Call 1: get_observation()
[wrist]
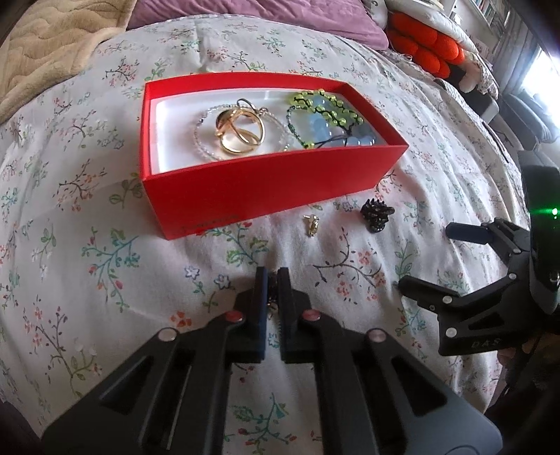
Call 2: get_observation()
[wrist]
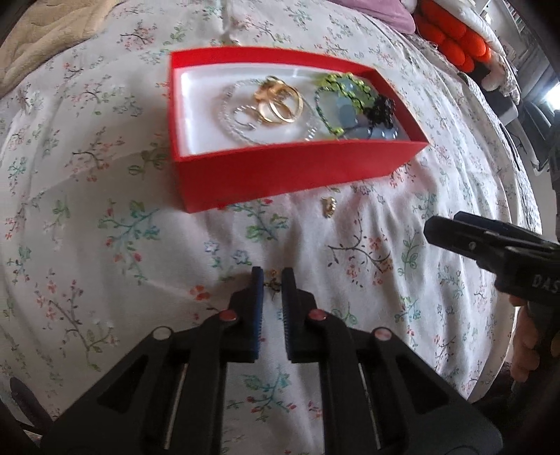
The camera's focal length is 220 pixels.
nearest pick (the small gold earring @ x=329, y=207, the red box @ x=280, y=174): red box
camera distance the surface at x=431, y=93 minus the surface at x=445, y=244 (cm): 16.7
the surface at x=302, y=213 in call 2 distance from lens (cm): 14.3
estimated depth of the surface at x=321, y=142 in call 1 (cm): 13.1
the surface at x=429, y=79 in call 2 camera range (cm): 28.8
